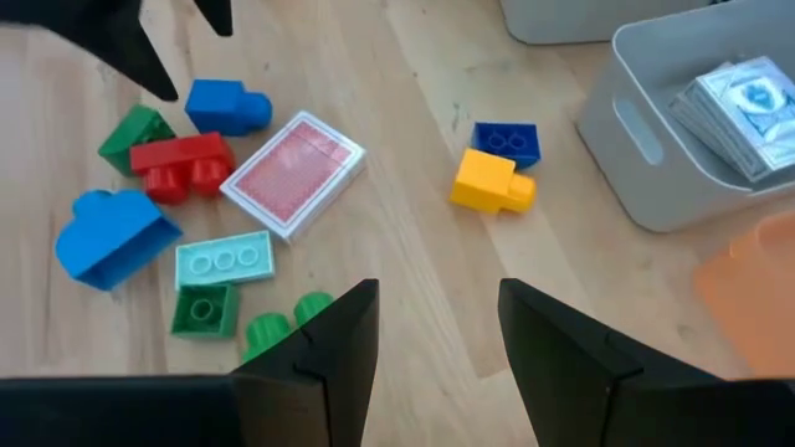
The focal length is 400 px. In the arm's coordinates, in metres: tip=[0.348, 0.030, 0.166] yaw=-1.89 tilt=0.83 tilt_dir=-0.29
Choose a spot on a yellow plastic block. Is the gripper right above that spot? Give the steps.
Yellow plastic block: pixel (493, 181)
Where the gripper would land: (423, 372)
Error right in the image ≈ 0.050 m
Error up in the image ≈ 0.122 m
Image right, in the arm's axes = (cos(yaw), sin(yaw)) = (cos(-1.89), sin(-1.89)) = (-0.314, -0.949)
Image up, in the arm's axes = (-sin(yaw), cos(yaw)) = (0.949, -0.314)
Move = error right · image right + error up · image up = 0.050 · (-0.314, -0.949) + 0.122 · (0.949, -0.314) = (0.100, -0.086) m
New position = tip + move = (0.348, 0.030) + (0.100, -0.086) = (0.448, -0.056) m
Distance to move = √(0.100² + (-0.086)²) = 0.132 m
Lined up (within 0.02 m)? 0.132 ≥ 0.02, so no
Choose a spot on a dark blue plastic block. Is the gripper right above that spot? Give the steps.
Dark blue plastic block: pixel (508, 139)
Where the gripper would land: (423, 372)
Error right in the image ≈ 0.068 m
Error up in the image ≈ 0.168 m
Image right, in the arm's axes = (cos(yaw), sin(yaw)) = (cos(-1.89), sin(-1.89)) = (-0.314, -0.949)
Image up, in the arm's axes = (-sin(yaw), cos(yaw)) = (0.949, -0.314)
Move = error right · image right + error up · image up = 0.068 · (-0.314, -0.949) + 0.168 · (0.949, -0.314) = (0.138, -0.117) m
New position = tip + move = (0.348, 0.030) + (0.138, -0.117) = (0.486, -0.087) m
Distance to move = √(0.138² + (-0.117)²) = 0.181 m
Lined up (within 0.02 m)? 0.181 ≥ 0.02, so no
